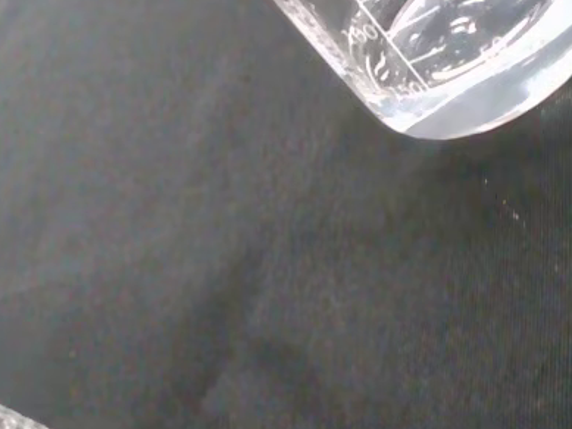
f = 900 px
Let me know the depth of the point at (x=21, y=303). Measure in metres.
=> The camera is 0.280 m from the point at (x=21, y=303).
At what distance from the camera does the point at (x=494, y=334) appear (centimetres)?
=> Depth: 16.2 cm.
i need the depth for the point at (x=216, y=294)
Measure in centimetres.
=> The camera is 22.1 cm from the point at (x=216, y=294).
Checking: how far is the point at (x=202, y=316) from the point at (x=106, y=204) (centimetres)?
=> It's about 7.7 cm.
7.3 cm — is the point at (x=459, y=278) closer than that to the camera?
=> No.
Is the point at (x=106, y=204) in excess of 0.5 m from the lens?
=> No.
